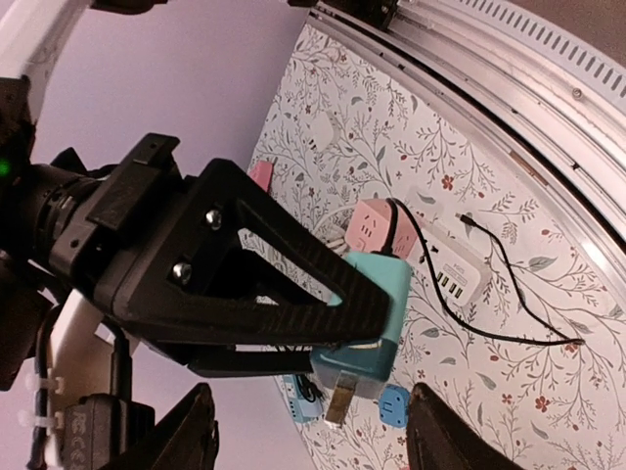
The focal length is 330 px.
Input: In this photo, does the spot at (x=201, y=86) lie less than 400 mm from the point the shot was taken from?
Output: no
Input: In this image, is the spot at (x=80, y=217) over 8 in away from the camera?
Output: no
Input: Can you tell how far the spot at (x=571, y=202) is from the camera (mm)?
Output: approx. 258 mm
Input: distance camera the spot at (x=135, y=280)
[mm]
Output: approx. 87 mm
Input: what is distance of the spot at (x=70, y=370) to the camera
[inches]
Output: approx. 4 in
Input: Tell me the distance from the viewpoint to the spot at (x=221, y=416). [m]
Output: approx. 0.67 m
